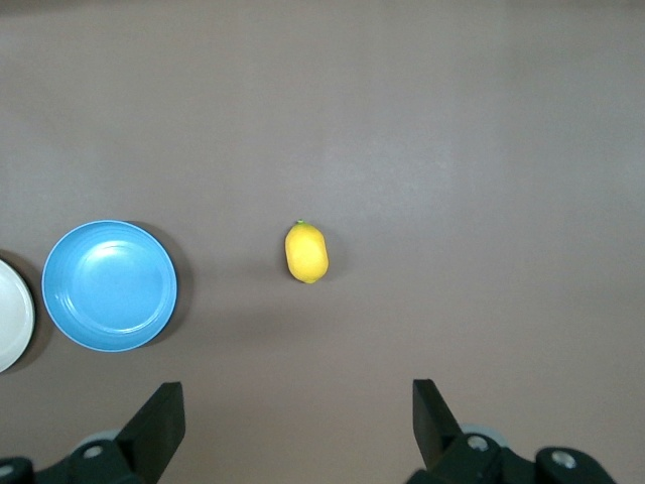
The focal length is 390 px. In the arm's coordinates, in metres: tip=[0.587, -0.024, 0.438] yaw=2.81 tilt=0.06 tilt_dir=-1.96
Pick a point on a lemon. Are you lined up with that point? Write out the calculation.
Lemon: at (305, 249)
Spot straight below the gripper: (313, 271)
Gap right in the image ~ -0.010 m
Gap up in the image ~ 0.032 m
Image right, in the arm's axes = (cos(yaw), sin(yaw)) = (cos(2.81), sin(2.81)) = (-0.946, 0.326)
Image up, in the arm's axes = (-sin(yaw), cos(yaw)) = (-0.326, -0.946)
Move = gap right * image right + gap up * image up = -0.010 * (-0.946, 0.326) + 0.032 * (-0.326, -0.946) = (-0.001, -0.034) m
New position = tip + move = (0.587, -0.024) + (-0.001, -0.034) = (0.586, -0.058) m
Distance to move = sqrt((-0.001)**2 + (-0.034)**2) = 0.034 m
Lined up (within 0.02 m)? 0.034 >= 0.02, so no
